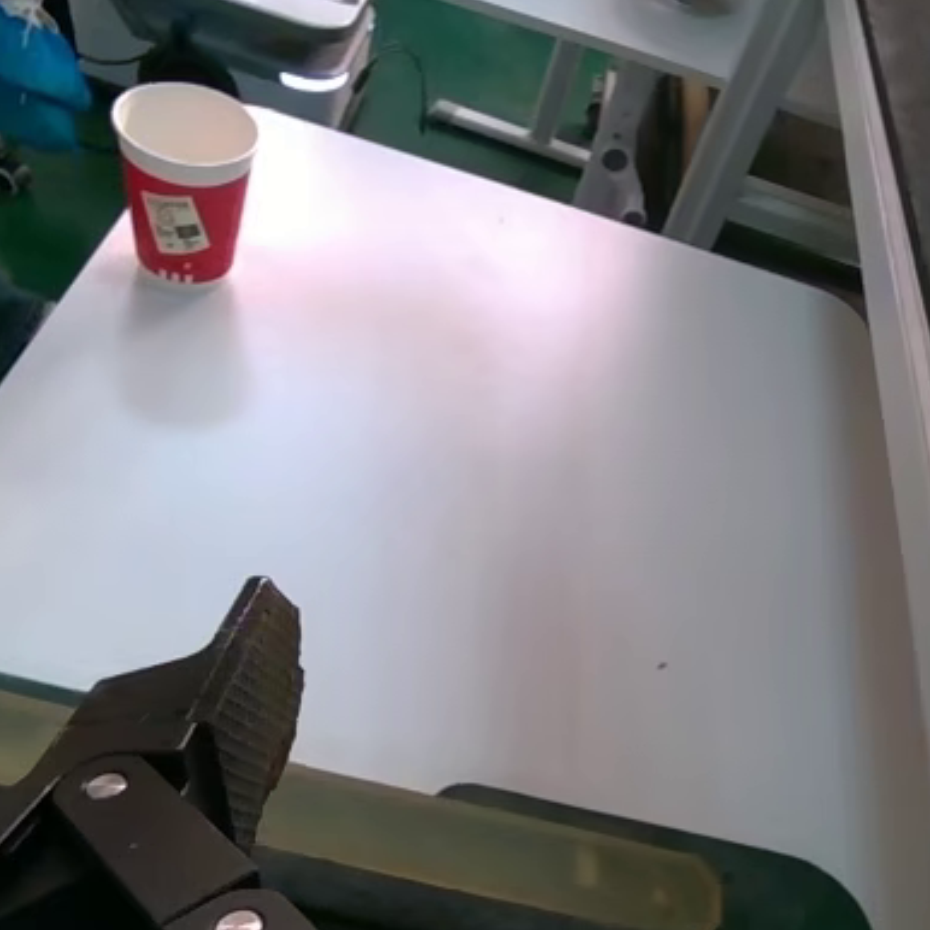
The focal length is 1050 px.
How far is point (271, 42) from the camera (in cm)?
209.3
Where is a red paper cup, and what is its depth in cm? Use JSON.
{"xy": [189, 177], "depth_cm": 64.1}
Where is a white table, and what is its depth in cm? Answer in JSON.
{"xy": [499, 487], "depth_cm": 68.9}
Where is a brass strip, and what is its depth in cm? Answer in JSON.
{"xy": [367, 834], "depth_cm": 45.9}
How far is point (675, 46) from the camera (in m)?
1.284
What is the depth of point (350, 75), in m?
2.215
